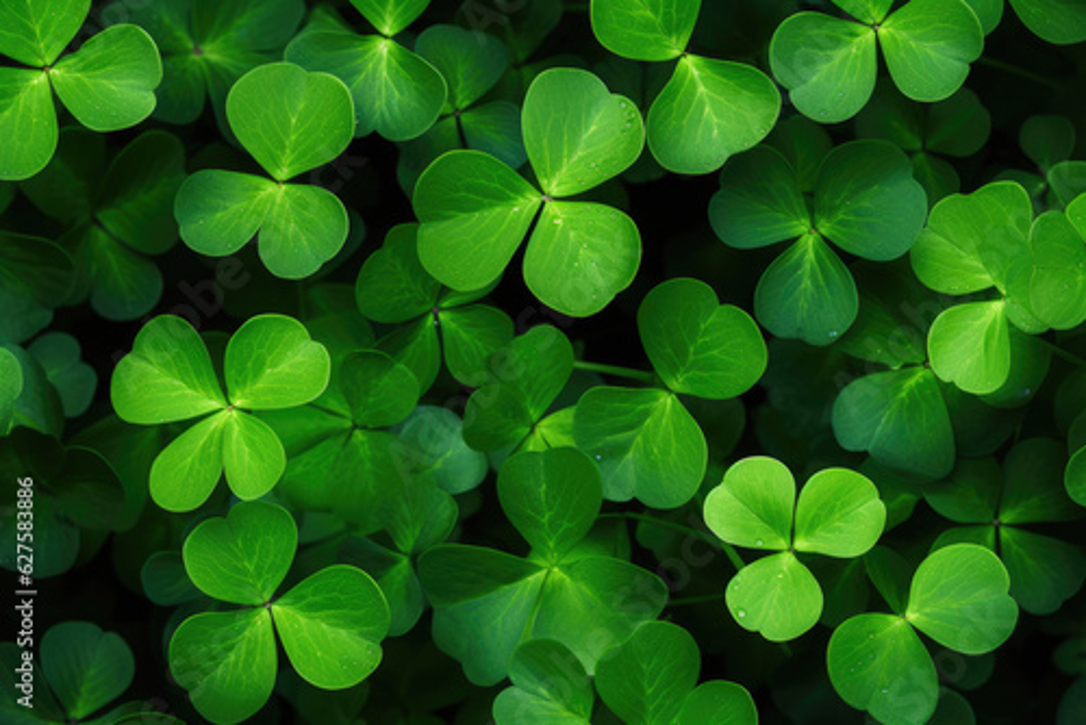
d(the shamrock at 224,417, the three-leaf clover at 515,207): 4.8 cm
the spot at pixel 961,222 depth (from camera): 21.1 cm
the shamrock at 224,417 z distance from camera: 20.9 cm
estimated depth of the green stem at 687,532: 22.1 cm
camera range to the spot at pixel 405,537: 21.6 cm
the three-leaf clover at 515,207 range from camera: 20.7 cm
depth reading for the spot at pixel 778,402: 22.6 cm
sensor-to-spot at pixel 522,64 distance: 22.6 cm
